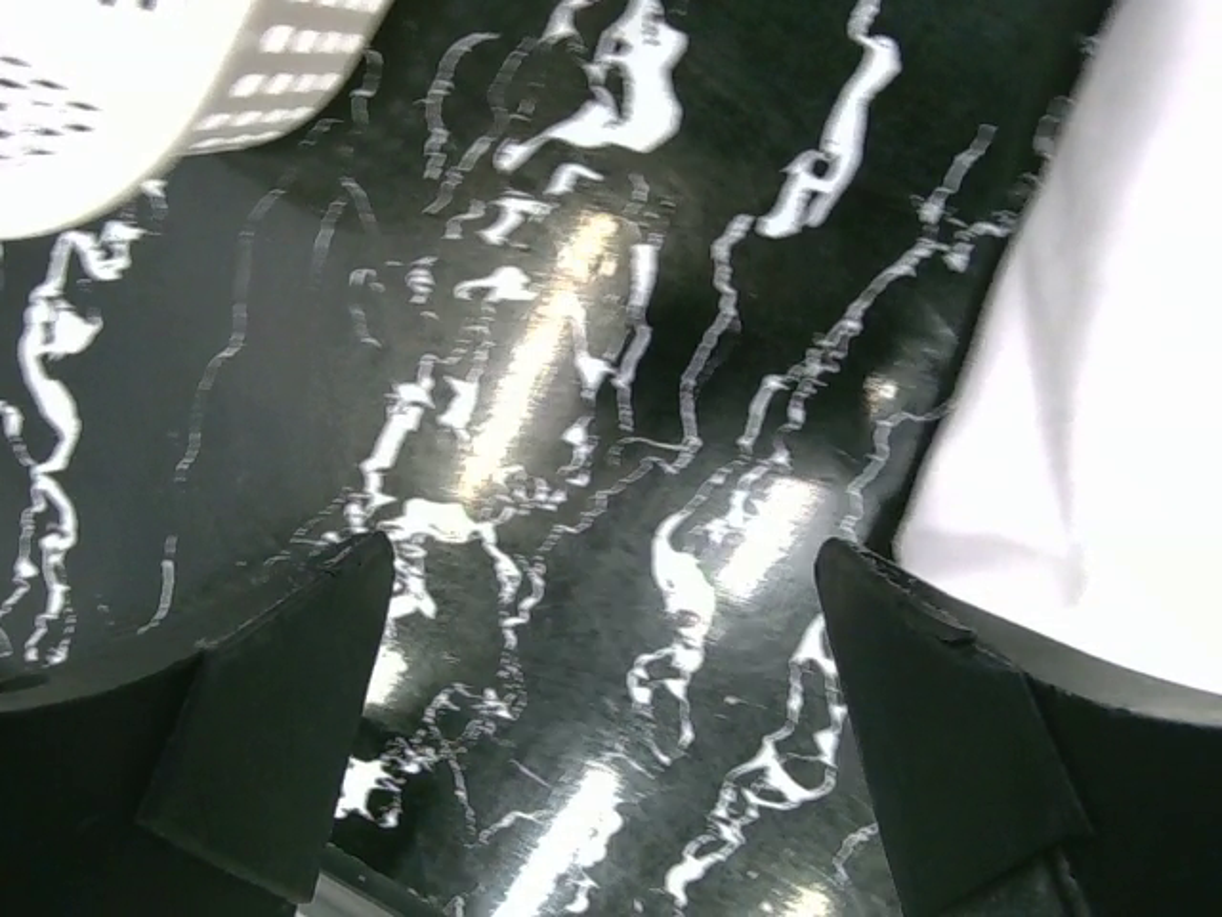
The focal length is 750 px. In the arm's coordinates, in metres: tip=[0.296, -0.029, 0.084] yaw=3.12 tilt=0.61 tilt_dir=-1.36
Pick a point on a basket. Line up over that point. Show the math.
Basket: pixel (155, 77)
Going straight down, the gripper lands at: (647, 462)
Gap right in the picture ≈ -0.075 m
Gap up in the picture ≈ 0.087 m
Picture right, in the arm's axes = (cos(yaw), sin(yaw)) = (cos(3.12), sin(3.12)) = (-1.000, 0.022)
Picture up, in the arm's axes = (-sin(yaw), cos(yaw)) = (-0.022, -1.000)
Move = gap right * picture right + gap up * picture up = -0.075 * (-1.000, 0.022) + 0.087 * (-0.022, -1.000) = (0.073, -0.089) m
Goal = tip + move = (0.296, -0.029) + (0.073, -0.089) = (0.369, -0.118) m
Length of the move = sqrt(0.073^2 + (-0.089)^2) = 0.115 m
Lined up already (within 0.02 m)? 0.115 >= 0.02, so no
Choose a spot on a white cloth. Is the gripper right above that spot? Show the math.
White cloth: pixel (1066, 507)
Going straight down, the gripper lands at: (647, 462)
Gap right in the picture ≈ 0.116 m
Gap up in the picture ≈ -0.005 m
Picture right, in the arm's axes = (cos(yaw), sin(yaw)) = (cos(3.12), sin(3.12)) = (-1.000, 0.022)
Picture up, in the arm's axes = (-sin(yaw), cos(yaw)) = (-0.022, -1.000)
Move = gap right * picture right + gap up * picture up = 0.116 * (-1.000, 0.022) + (-0.005) * (-0.022, -1.000) = (-0.116, 0.008) m
Goal = tip + move = (0.296, -0.029) + (-0.116, 0.008) = (0.180, -0.021) m
Length of the move = sqrt((-0.116)^2 + 0.008^2) = 0.116 m
Lined up (within 0.02 m)? 0.116 >= 0.02, so no
